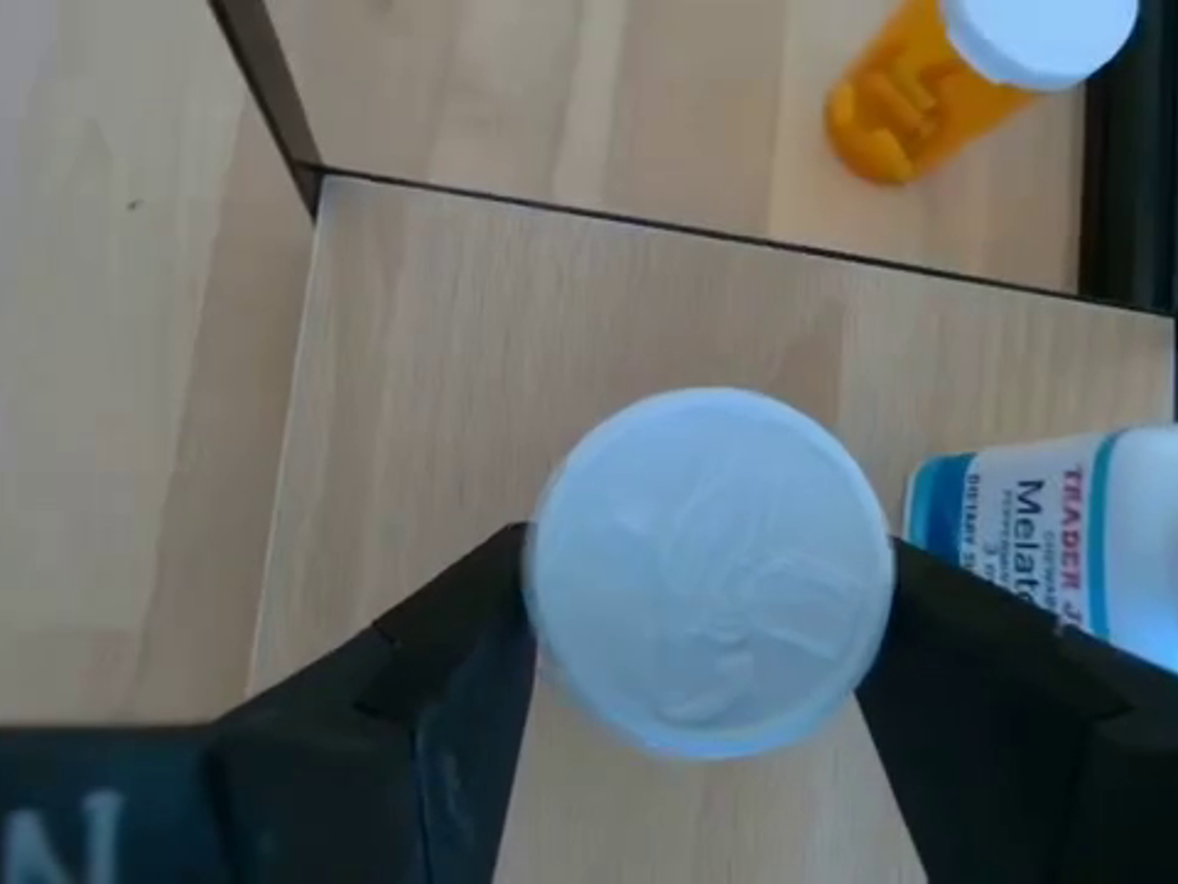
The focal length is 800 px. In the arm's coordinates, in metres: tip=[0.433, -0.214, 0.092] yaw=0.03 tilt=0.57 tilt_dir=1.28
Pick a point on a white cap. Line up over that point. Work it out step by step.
White cap: pixel (710, 602)
Going straight down, the gripper lands at: (680, 576)
Gap right in the picture: about -0.004 m
Gap up in the picture: about -0.003 m
Picture right, in the arm's axes = (cos(yaw), sin(yaw)) = (cos(0.03), sin(0.03)) = (1.000, 0.030)
Picture up, in the arm's axes = (-sin(yaw), cos(yaw)) = (-0.030, 1.000)
Move = gap right * picture right + gap up * picture up = -0.004 * (1.000, 0.030) + (-0.003) * (-0.030, 1.000) = (-0.004, -0.003) m
New position = tip + move = (0.433, -0.214) + (-0.004, -0.003) = (0.429, -0.217) m
Distance to move = sqrt((-0.004)^2 + (-0.003)^2) = 0.005 m
Lined up to begin with (within 0.02 m)? 0.005 < 0.02, so yes
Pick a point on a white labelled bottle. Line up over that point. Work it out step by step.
White labelled bottle: pixel (1149, 553)
Going straight down, the gripper lands at: (680, 576)
Gap right in the picture: about 0.061 m
Gap up in the picture: about 0.003 m
Picture right, in the arm's axes = (cos(yaw), sin(yaw)) = (cos(0.03), sin(0.03)) = (1.000, 0.030)
Picture up, in the arm's axes = (-sin(yaw), cos(yaw)) = (-0.030, 1.000)
Move = gap right * picture right + gap up * picture up = 0.061 * (1.000, 0.030) + 0.003 * (-0.030, 1.000) = (0.061, 0.005) m
New position = tip + move = (0.433, -0.214) + (0.061, 0.005) = (0.494, -0.209) m
Distance to move = sqrt(0.061^2 + 0.005^2) = 0.061 m
Lined up to begin with (within 0.02 m)? 0.061 >= 0.02, so no
